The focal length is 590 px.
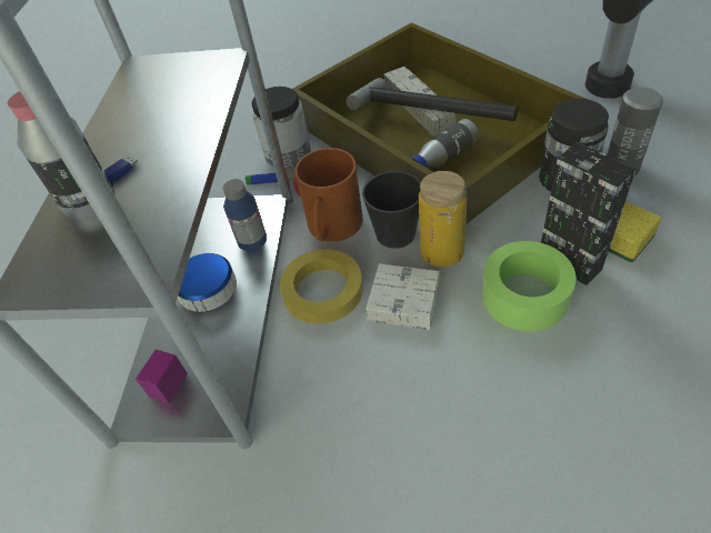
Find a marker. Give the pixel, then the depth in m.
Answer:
[264,178], 0.986 m

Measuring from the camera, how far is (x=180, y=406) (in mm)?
721

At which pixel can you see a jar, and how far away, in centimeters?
(284,124), 94.8 centimeters

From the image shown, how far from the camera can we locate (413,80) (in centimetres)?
108.5

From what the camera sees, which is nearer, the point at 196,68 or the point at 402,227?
the point at 196,68

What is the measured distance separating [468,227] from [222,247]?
37.3 cm

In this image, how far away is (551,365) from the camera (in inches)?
28.33

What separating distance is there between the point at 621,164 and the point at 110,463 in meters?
0.69

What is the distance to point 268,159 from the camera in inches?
39.88

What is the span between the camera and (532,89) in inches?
39.17

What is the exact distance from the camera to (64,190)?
0.55m

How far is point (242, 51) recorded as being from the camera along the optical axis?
0.75m

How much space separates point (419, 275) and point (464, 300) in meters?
0.07

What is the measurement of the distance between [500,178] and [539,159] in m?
0.10

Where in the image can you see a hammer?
(429, 102)

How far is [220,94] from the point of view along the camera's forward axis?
2.271ft

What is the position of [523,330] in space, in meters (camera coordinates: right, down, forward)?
(0.217, 0.082, 0.755)

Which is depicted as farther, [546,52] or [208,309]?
[546,52]

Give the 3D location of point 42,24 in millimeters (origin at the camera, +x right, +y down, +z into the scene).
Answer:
(-793, -613, 1487)

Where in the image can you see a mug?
[330, 200]

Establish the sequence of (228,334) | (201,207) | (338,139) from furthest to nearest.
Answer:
(338,139) > (228,334) > (201,207)
